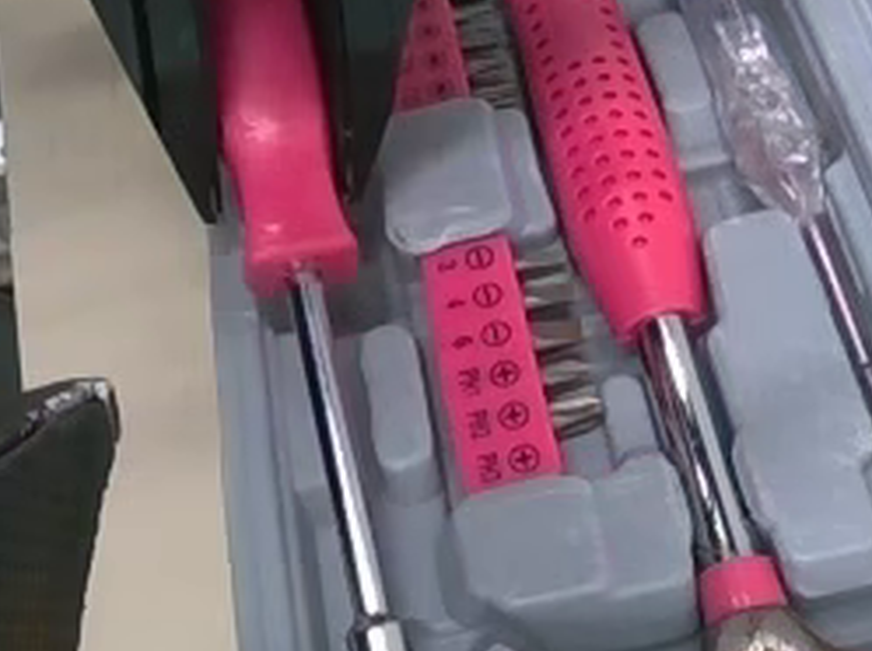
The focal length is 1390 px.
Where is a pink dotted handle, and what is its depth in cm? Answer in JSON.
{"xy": [625, 204], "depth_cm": 23.0}
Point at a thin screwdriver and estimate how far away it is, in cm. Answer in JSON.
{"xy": [772, 127], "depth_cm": 23.9}
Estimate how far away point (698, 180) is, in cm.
24.0
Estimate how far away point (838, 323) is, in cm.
21.7
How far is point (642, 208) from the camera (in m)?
0.229
